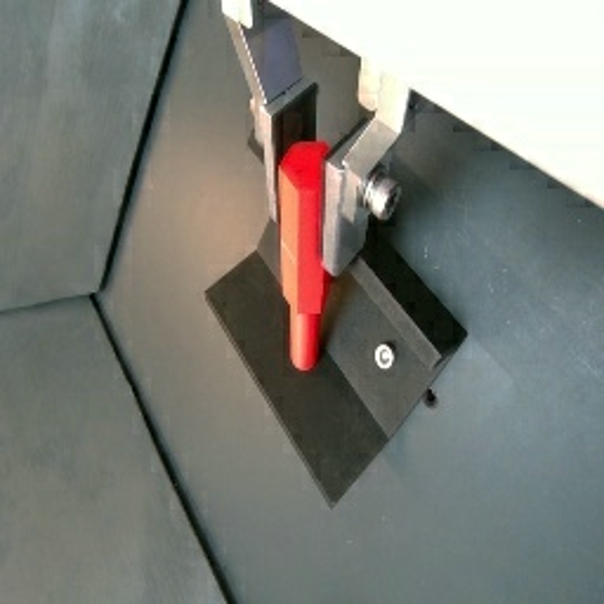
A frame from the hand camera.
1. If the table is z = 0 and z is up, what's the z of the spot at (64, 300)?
0.021 m
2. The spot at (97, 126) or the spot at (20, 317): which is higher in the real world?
the spot at (20, 317)
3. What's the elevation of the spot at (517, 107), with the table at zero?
0.123 m
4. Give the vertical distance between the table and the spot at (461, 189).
0.000 m
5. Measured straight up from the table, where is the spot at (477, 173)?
0.000 m
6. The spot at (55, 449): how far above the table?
0.059 m
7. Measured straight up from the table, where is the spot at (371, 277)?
0.049 m
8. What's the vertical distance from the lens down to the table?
0.189 m
